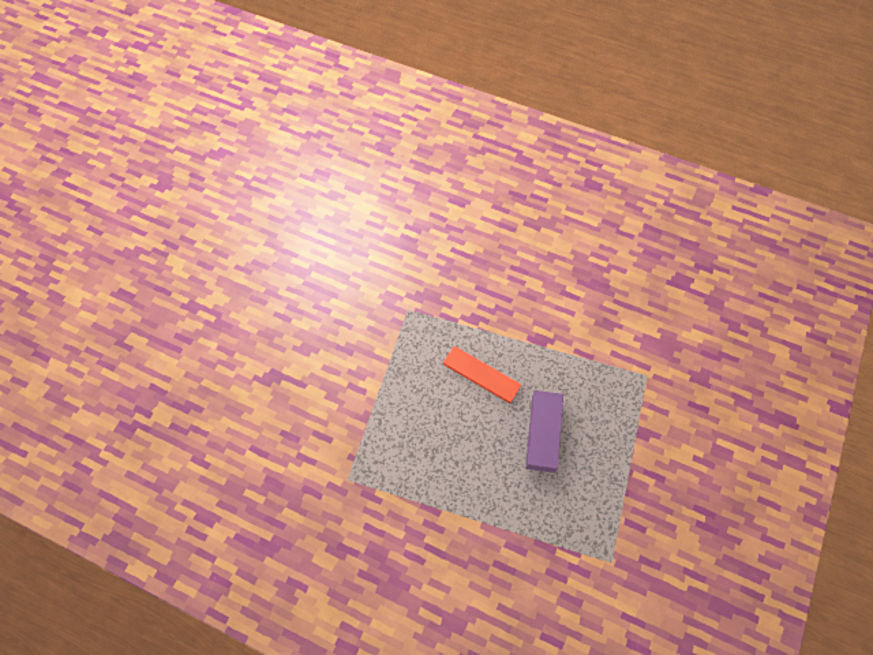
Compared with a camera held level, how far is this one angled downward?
67°
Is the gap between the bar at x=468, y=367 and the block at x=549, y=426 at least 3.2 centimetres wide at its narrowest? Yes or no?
no
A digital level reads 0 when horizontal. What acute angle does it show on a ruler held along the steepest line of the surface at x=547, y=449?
0°
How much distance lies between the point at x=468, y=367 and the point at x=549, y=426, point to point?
13.0 centimetres
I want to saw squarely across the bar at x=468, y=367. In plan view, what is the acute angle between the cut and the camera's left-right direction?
56°
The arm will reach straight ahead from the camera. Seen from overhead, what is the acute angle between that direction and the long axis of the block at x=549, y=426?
10°
